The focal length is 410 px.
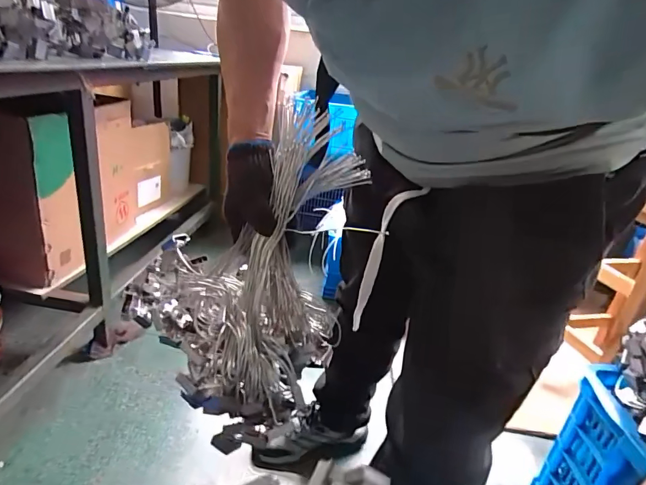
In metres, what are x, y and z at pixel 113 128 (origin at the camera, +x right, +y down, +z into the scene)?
(-0.655, -0.356, 1.262)

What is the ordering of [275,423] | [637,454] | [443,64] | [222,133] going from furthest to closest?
[222,133] → [637,454] → [275,423] → [443,64]

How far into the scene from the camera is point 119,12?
95.9 centimetres

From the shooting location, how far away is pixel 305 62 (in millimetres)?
881

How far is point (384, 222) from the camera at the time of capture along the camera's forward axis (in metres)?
0.502

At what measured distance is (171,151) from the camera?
5.366ft

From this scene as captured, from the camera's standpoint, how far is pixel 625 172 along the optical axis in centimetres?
38.7

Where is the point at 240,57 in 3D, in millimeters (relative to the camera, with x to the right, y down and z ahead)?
(-97, -217, 480)

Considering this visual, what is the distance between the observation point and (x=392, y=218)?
1.626 feet

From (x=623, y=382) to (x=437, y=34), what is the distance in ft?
2.742

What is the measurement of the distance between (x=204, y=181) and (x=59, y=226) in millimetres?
874

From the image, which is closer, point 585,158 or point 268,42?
point 585,158

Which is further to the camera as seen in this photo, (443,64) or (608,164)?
(608,164)

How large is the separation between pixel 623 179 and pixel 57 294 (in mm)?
1208

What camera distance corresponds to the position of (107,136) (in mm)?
1223

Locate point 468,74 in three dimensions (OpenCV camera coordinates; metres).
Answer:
(0.072, -0.083, 0.209)

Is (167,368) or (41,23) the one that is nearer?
(41,23)

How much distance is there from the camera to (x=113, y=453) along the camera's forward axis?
2.821 ft

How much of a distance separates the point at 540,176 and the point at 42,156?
103.0 centimetres

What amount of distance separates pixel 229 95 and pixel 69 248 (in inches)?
34.18

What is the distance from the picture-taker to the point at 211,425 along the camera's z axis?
0.950 metres

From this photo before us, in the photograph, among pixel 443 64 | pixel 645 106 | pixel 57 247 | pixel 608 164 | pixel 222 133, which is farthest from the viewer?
pixel 222 133

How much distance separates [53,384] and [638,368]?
1232 mm
